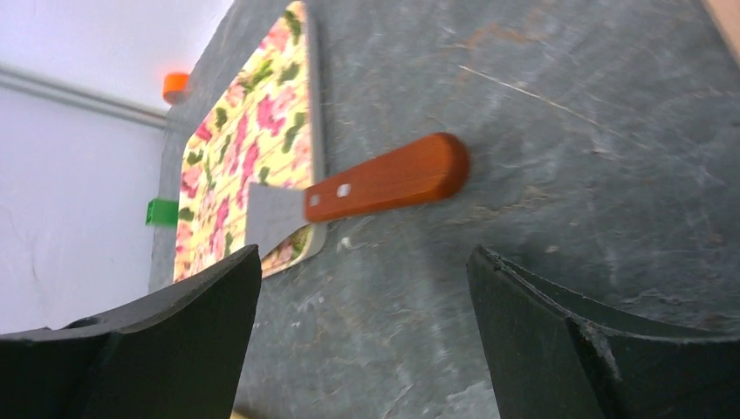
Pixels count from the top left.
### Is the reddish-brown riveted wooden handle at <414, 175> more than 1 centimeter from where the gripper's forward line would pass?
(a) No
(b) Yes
(b) Yes

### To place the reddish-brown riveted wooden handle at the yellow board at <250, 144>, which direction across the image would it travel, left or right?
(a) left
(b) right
(a) left

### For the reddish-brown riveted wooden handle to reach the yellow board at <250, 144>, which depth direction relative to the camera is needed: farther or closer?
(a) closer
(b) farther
(b) farther

